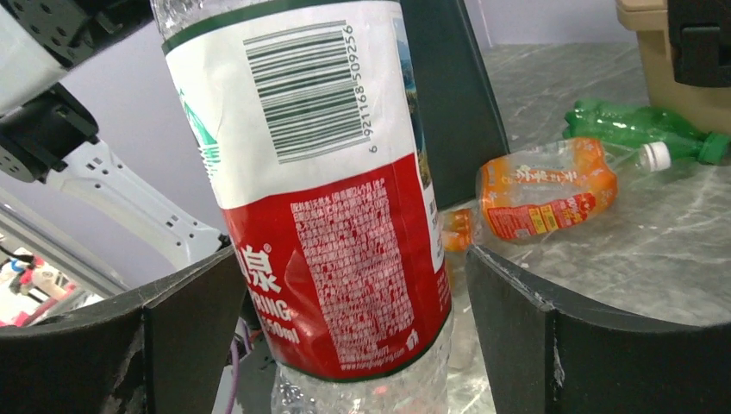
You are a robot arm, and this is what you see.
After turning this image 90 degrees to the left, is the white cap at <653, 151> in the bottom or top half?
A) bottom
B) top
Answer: B
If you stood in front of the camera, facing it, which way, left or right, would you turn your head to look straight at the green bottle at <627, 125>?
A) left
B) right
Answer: A
